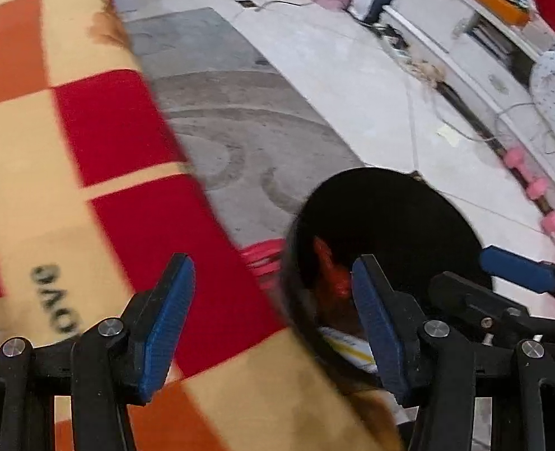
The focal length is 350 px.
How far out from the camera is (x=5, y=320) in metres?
0.158

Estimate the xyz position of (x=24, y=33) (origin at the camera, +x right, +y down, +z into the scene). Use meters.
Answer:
(-0.299, -0.213, 0.276)

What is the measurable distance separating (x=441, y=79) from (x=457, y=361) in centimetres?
163.4

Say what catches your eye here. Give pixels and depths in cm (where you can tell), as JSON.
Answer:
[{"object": "white cabinet", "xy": [490, 60], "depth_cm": 114.4}, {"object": "bin", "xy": [390, 206], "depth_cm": 34.3}, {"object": "red bag", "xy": [331, 273]}]

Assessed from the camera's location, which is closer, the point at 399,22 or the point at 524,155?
the point at 524,155

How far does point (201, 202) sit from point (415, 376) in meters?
0.200

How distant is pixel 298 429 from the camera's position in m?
0.178

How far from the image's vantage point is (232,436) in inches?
6.59

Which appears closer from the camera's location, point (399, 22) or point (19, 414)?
point (19, 414)

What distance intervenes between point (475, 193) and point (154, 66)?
1.192m

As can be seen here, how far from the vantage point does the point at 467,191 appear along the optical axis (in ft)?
3.554

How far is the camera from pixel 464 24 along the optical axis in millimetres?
1152

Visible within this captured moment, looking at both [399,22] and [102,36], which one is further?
[399,22]

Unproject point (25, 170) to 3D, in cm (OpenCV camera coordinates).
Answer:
(-18.9, -3.5, 20.7)

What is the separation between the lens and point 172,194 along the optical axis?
235 millimetres

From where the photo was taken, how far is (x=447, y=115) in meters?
1.295

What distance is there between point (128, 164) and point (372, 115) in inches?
42.08

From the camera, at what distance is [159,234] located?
217 mm
